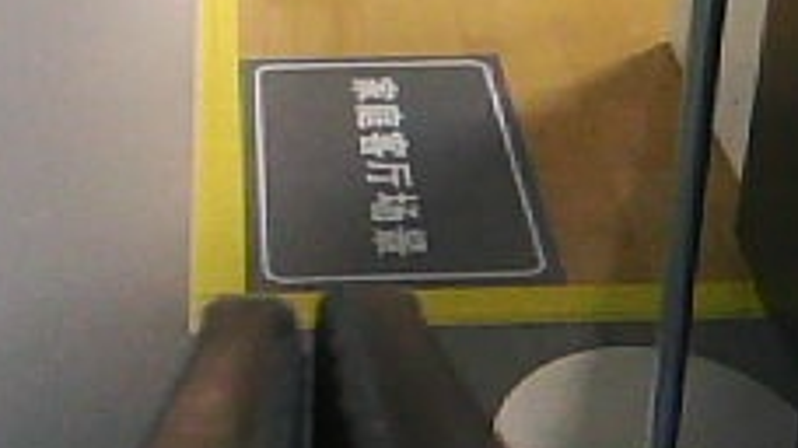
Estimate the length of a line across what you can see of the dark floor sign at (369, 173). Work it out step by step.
Real span: about 29.3 cm
Edge pixels: (253, 177), (529, 168)
Span in pixels = sqrt((529 - 253)^2 + (177 - 168)^2) = 276 px
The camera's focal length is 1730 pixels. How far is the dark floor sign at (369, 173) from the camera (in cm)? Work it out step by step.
Distance = focal length * real span / span in pixels = 1730 * 29.3 / 276 = 183.7 cm
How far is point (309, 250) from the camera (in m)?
1.708
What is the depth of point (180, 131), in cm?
190.3
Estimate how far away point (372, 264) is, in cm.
168.8
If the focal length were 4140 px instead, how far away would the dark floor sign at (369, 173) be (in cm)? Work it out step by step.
Distance = focal length * real span / span in pixels = 4140 * 29.3 / 276 = 439.5 cm
